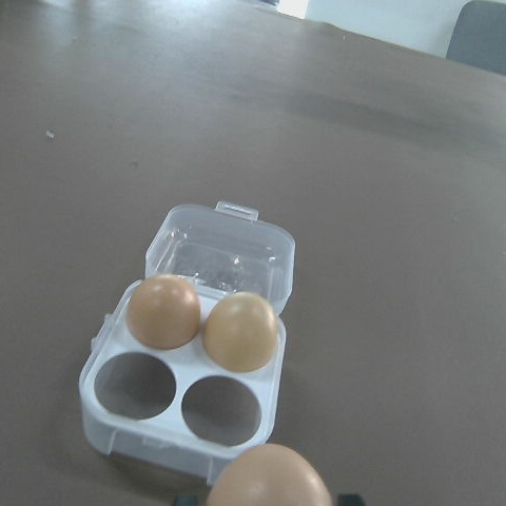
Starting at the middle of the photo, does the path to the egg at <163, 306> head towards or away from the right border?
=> away from
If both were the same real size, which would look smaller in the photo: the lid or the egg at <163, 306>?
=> the lid
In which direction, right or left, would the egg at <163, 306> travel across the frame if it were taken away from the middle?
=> left
